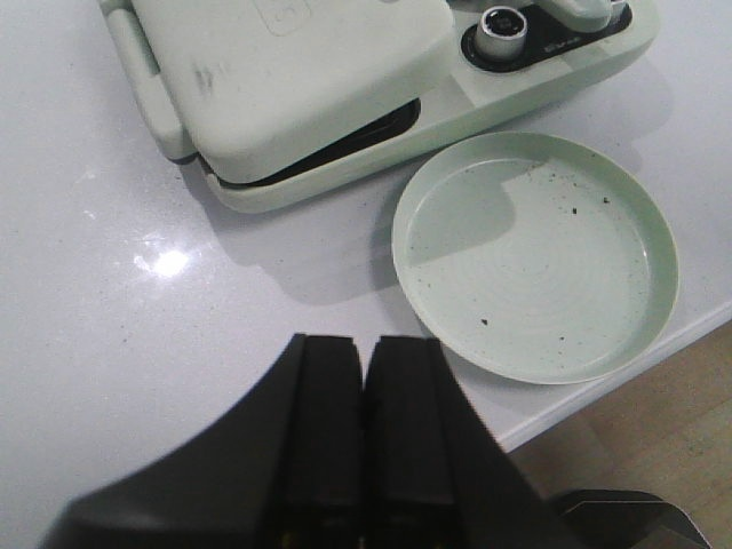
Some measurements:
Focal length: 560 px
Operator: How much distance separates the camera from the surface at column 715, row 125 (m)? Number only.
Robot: 0.447
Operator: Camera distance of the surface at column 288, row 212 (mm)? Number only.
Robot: 407
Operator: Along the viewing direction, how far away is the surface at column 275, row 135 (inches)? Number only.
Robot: 12.2
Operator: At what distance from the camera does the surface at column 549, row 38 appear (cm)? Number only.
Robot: 40.0
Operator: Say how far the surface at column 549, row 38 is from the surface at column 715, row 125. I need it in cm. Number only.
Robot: 16.0
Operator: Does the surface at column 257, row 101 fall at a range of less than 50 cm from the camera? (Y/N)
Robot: Y
